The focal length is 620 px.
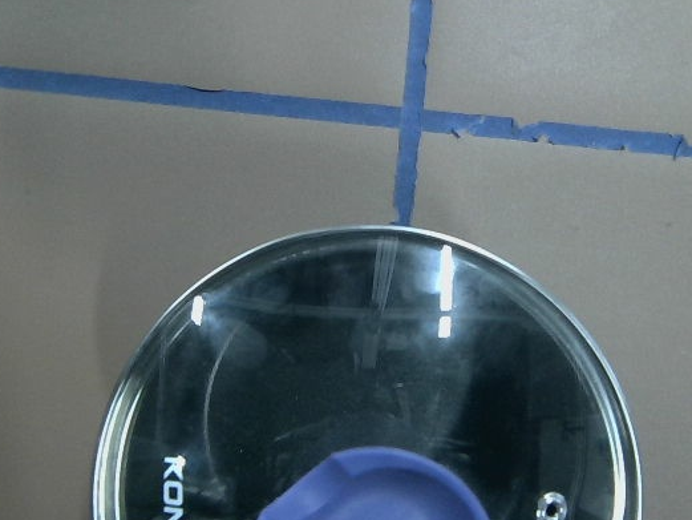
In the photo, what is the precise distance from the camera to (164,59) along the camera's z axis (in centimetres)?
29.0

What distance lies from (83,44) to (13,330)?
0.14m

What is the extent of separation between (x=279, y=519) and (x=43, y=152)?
8.63 inches

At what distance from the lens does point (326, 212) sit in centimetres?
29.0

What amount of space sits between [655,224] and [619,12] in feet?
0.33

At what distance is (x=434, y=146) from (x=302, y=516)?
0.18m

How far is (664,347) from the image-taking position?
289 mm

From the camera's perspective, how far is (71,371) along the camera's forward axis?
0.966 feet

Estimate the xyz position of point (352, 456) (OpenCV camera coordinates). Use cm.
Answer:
(0.2, 4.8, 15.1)

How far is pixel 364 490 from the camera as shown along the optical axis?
15.5cm

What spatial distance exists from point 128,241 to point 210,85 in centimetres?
8.2

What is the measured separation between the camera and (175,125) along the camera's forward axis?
0.954 feet

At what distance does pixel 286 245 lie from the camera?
0.713 feet

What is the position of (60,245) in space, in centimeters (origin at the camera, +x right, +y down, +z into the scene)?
(-13.4, -0.7, 29.3)

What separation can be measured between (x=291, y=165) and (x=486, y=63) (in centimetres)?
10.3

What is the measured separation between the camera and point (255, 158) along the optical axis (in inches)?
11.43

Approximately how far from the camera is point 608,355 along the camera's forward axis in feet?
0.95

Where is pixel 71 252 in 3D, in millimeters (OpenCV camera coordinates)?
(-129, -4, 293)
